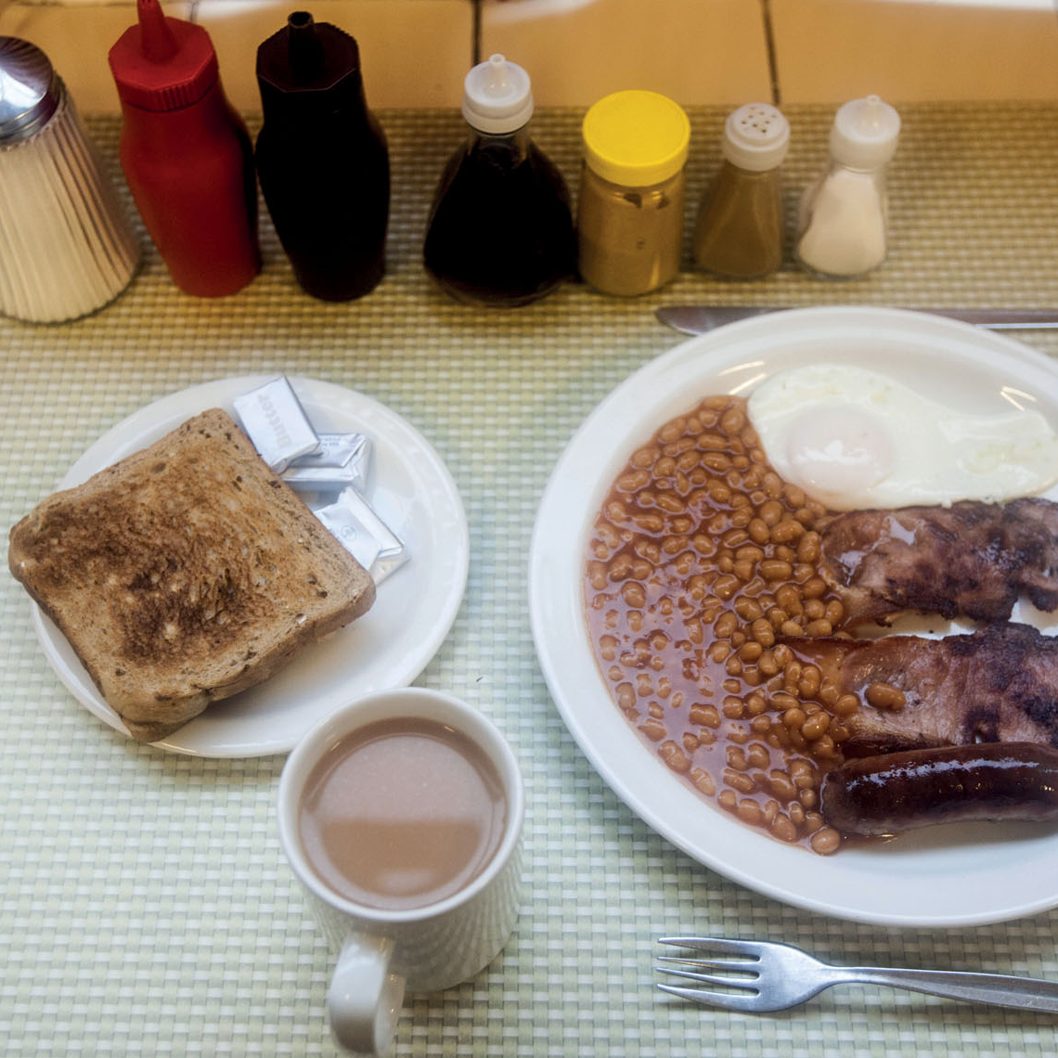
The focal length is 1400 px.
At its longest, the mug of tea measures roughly 11.5 cm.
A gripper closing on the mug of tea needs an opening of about 7.4 cm.
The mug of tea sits 44.5 cm from the camera.
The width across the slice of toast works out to 11.5 cm.
